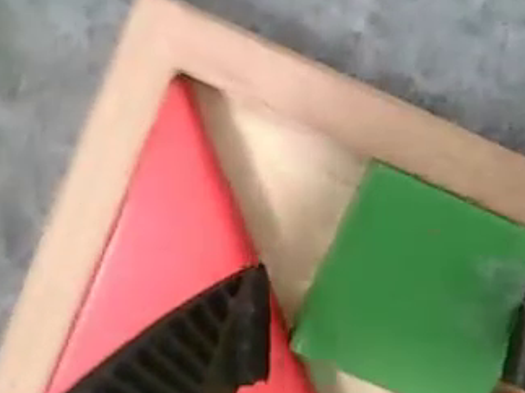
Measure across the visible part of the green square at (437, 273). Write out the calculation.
Actual span: about 3.6 cm
Edge pixels: (384, 389), (470, 203)
Span in the image = sqrt((470 - 384)^2 + (389 - 203)^2) = 205 px
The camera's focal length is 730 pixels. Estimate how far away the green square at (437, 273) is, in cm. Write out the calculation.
Distance from the camera = focal length * actual span / span in the image = 730 * 3.6 / 205 = 12.8 cm
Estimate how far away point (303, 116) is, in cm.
12.3
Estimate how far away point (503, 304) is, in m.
0.126
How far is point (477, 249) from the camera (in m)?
0.124
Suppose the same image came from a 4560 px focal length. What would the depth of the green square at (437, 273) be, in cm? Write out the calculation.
Distance from the camera = focal length * actual span / span in the image = 4560 * 3.6 / 205 = 80.1 cm
